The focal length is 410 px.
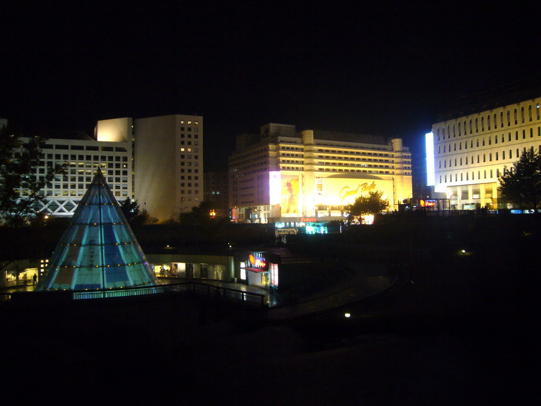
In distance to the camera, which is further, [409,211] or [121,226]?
[409,211]

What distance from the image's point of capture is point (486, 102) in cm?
6606

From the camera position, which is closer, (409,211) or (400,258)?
(400,258)

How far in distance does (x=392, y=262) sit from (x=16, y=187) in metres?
21.4

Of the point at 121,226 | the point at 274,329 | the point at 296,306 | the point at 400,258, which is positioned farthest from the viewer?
the point at 400,258

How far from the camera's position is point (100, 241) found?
21578 millimetres

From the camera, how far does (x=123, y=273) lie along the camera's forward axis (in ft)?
70.1

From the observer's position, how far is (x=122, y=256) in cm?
2186

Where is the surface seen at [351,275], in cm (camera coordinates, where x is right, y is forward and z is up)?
(524, 2648, -469)

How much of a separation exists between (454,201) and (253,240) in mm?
37487

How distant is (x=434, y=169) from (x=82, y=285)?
6887cm

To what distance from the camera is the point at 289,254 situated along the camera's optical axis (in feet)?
124

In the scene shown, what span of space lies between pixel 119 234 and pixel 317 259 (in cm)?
1435

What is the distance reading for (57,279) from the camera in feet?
68.0

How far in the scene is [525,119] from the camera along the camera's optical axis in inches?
2313

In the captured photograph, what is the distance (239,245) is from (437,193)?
131ft

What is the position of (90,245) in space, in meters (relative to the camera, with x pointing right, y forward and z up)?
(-9.38, 21.33, -2.18)

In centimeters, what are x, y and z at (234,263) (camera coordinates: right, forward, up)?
(-317, 3647, -533)

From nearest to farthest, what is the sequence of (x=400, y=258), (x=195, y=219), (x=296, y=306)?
(x=296, y=306) < (x=400, y=258) < (x=195, y=219)

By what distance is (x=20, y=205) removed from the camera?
15492 millimetres

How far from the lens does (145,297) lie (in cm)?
1808

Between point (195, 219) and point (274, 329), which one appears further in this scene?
point (195, 219)

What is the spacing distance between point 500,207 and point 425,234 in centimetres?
2380
